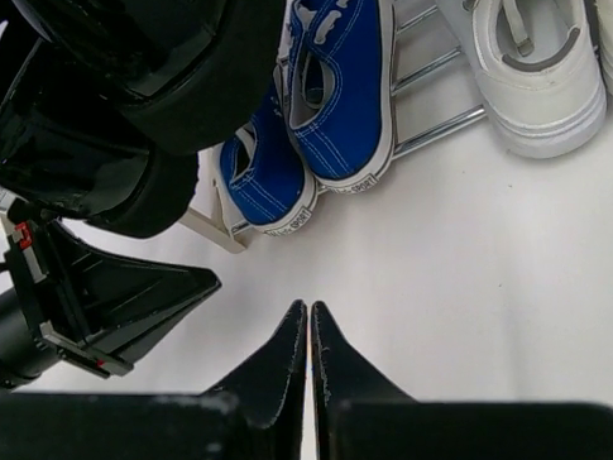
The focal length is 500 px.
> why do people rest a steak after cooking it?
resting lets the juices settle back into the meat so less runs out when you cut it.
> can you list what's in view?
there are blue shoes, white shoes, shiny black shoes, a rack with metal bars, a white surface and black gripper parts.
> What depth would a depth sensor at the camera report for the black shoes near (100, 65) in inches? Return JSON.
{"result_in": 7.6}
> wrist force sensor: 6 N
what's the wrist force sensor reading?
the wrist force sensor reads 6 N.
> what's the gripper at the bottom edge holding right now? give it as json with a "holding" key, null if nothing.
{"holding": null}
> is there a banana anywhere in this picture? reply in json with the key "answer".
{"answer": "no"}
